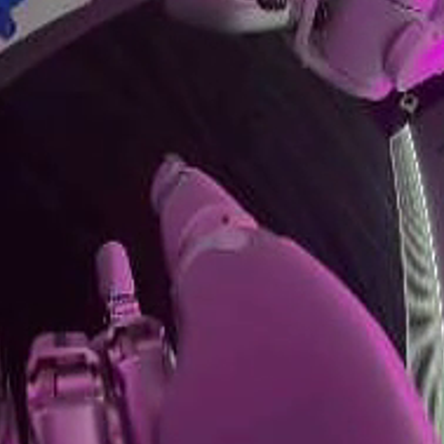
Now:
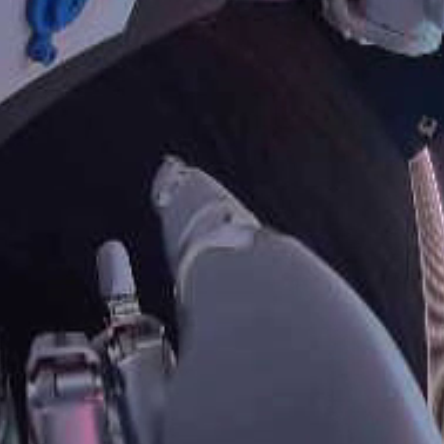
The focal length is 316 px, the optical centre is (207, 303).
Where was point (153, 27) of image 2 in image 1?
[120, 0]
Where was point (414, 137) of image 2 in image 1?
[396, 114]
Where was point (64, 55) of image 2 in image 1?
[25, 28]
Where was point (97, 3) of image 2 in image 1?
out of view
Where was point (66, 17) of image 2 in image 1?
out of view
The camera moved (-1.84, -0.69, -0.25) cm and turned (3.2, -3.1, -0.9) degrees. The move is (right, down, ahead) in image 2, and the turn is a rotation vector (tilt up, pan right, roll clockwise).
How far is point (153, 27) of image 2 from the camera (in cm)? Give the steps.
Match in image 1: (120, 0)
Lens distortion: too large to triangulate
Estimated depth ≈ 41.6 cm
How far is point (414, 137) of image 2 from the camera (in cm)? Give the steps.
Match in image 1: (396, 114)
Lens distortion: too large to triangulate
Estimated depth ≈ 239.6 cm
